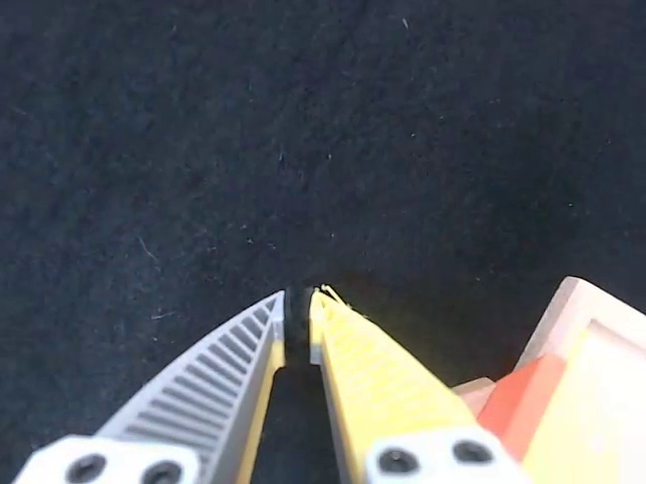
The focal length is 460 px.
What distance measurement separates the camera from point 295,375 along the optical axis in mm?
146

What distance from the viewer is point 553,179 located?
0.155 metres

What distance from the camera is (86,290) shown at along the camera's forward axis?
13.5 cm

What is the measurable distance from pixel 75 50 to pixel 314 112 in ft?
0.232

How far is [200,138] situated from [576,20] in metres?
0.129

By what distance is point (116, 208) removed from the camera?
135 millimetres

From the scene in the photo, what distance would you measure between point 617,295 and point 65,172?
18.5cm

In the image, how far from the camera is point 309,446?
148 mm

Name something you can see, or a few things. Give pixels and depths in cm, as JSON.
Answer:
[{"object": "black tabletop", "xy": [303, 122], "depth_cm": 14.1}]

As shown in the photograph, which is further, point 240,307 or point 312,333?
point 240,307

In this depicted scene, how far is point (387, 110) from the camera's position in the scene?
0.475 ft

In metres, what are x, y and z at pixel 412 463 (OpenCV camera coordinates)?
(0.016, 0.035, 0.072)

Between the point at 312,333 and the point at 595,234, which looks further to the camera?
the point at 595,234

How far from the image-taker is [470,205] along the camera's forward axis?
5.95 inches

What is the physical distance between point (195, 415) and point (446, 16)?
0.444ft

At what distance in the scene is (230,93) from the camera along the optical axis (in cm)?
13.8

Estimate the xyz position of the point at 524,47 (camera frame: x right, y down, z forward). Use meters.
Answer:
(0.069, -0.061, 0.150)
